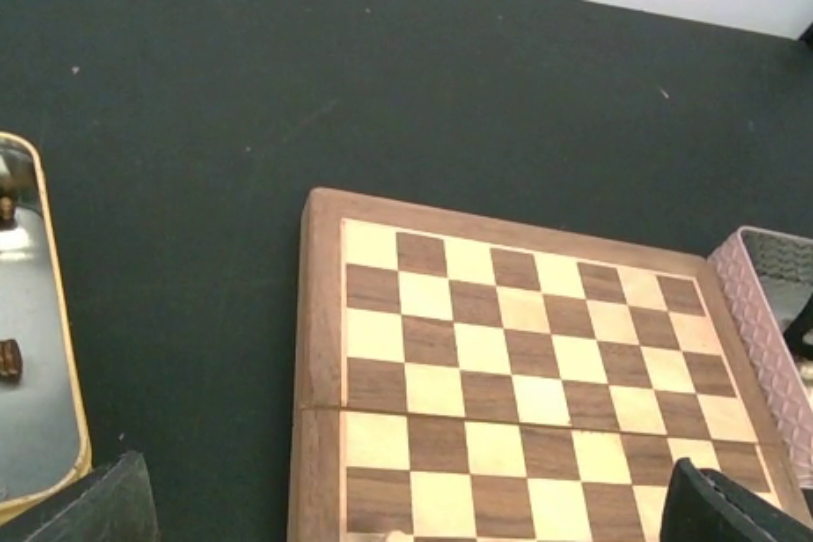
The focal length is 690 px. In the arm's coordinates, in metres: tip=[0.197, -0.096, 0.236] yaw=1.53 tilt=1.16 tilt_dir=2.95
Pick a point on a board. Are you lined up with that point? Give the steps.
Board: at (507, 382)
Going straight down, the gripper lands: below the picture
Offset right in the picture ≈ 0.123 m
Offset up in the picture ≈ 0.152 m
Picture right, in the arm's axes = (cos(yaw), sin(yaw)) = (cos(1.53), sin(1.53)) = (0.041, 0.999)
Picture up, in the arm's axes = (-sin(yaw), cos(yaw)) = (-0.999, 0.041)
Move = offset right × picture right + offset up × picture up = 0.123 × (0.041, 0.999) + 0.152 × (-0.999, 0.041) = (-0.147, 0.129) m
Goal = tip + move = (0.197, -0.096) + (-0.147, 0.129) = (0.050, 0.033) m
Distance to move = √((-0.147)² + 0.129²) = 0.196 m
Lined up (within 0.02 m)? 0.196 ≥ 0.02, so no
